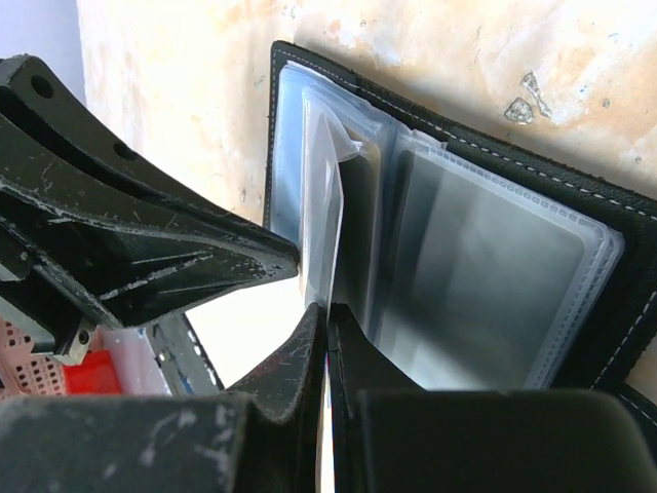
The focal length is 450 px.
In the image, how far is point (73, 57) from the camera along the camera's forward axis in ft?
2.074

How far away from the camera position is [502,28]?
0.108 m

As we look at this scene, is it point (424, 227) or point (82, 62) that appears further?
point (82, 62)

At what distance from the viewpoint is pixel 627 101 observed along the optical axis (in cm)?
8.8

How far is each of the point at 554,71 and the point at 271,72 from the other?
11.5 centimetres

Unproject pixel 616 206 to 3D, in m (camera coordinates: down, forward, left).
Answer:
(-0.008, 0.087, -0.058)

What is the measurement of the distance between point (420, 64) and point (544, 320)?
81mm

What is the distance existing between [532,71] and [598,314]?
5.8 centimetres

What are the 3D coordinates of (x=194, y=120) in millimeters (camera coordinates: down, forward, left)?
(-83, 296, 88)

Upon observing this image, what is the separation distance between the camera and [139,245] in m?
0.175

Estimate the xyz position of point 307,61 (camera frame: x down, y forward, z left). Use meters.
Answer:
(-0.067, 0.162, 0.008)

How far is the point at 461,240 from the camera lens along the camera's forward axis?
117 millimetres

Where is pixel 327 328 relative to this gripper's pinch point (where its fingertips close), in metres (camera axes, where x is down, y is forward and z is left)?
(0.001, -0.029, 0.001)

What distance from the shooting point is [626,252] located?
0.284 feet

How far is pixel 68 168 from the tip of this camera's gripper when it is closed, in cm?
10.1

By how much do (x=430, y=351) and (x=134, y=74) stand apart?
1.256 feet

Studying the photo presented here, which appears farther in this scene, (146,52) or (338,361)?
(146,52)

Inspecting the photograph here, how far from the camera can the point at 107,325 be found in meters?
0.193

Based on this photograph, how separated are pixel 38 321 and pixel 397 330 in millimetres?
135

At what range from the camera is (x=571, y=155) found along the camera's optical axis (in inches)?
3.92

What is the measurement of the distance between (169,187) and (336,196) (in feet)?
0.253

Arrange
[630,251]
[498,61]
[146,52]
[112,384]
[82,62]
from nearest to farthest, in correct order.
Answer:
[630,251] < [498,61] < [146,52] < [82,62] < [112,384]

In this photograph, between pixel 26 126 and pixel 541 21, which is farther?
pixel 26 126

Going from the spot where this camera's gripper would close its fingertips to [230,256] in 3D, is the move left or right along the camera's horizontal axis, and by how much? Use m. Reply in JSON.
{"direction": "left", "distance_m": 0.041}

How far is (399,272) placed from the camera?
5.55 inches

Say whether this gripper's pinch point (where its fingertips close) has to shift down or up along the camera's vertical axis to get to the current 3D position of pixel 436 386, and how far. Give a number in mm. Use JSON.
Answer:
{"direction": "down", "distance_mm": 23}

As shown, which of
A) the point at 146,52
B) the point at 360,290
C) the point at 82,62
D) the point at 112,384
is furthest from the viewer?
the point at 112,384
